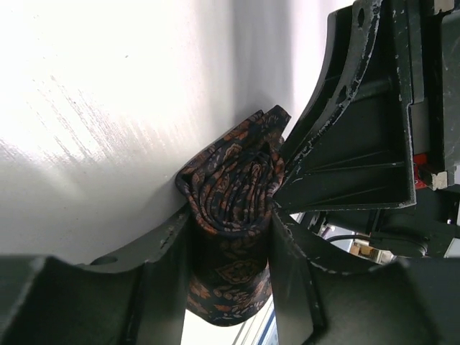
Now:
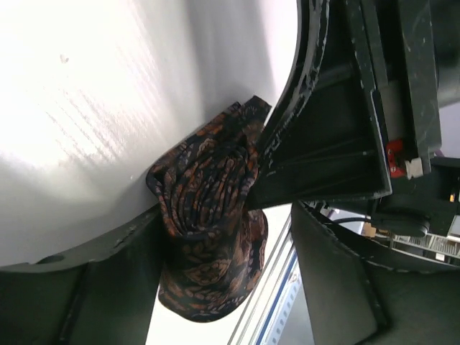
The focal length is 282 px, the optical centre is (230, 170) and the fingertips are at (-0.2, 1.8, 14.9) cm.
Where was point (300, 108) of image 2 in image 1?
[336, 117]
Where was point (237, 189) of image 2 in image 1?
[264, 192]
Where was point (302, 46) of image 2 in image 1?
[335, 61]
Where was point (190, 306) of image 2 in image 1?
[215, 308]
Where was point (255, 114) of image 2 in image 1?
[276, 123]
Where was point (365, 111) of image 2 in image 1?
[398, 124]
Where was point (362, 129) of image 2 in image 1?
[389, 142]
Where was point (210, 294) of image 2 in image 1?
[238, 294]
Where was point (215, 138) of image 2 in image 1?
[241, 143]
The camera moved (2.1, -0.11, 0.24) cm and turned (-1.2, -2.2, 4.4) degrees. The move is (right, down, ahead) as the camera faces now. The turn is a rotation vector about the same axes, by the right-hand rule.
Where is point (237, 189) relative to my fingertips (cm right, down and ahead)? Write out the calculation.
In image 1: (264, 192)
Lens distortion: small
Corrected for the turn = (264, 192) rotated by (1.2, 2.2, -4.4) degrees = (276, 183)
Disparity in x = 276 - 237 = 39 px
Pixels from centre = 276 - 230 = 46 px
Depth = (focal length * move right - pixels from centre * move ahead) / disparity = (282 * 2.1 - 46 * 0.24) / 39 = (592.2 - 11.04) / 39 = 581.16 / 39 = 14.9 cm
Right of the camera = (x - centre x) * depth / focal length = (237 - 230) * 14.9 / 282 = 0.4 cm
Down from the camera = (y - centre y) * depth / focal length = (189 - 170) * 14.9 / 282 = 1.0 cm
From the fingertips = (right, down, depth) - fingertips = (0.4, 1.0, 14.9) - (-0.2, 1.8, 14.9) = (0.6, -0.8, 0.0) cm
If I closed now, would that point be between the fingertips? maybe
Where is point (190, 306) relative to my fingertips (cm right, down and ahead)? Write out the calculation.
In image 1: (215, 308)
Lens distortion: small
Corrected for the turn = (215, 308) rotated by (1.2, 2.2, -4.4) degrees = (236, 301)
Disparity in x = 236 - 190 = 46 px
Pixels from centre = 236 - 230 = 6 px
Depth = (focal length * move right - pixels from centre * move ahead) / disparity = (282 * 2.1 - 6 * 0.24) / 46 = (592.2 - 1.44) / 46 = 590.76 / 46 = 12.8 cm
Right of the camera = (x - centre x) * depth / focal length = (190 - 230) * 12.8 / 282 = -1.8 cm
Down from the camera = (y - centre y) * depth / focal length = (306 - 170) * 12.8 / 282 = 6.2 cm
From the fingertips = (right, down, depth) - fingertips = (-1.8, 6.2, 12.8) - (-0.2, 1.8, 14.9) = (-1.6, 4.4, -2.1) cm
If I closed now, would that point be between the fingertips? maybe
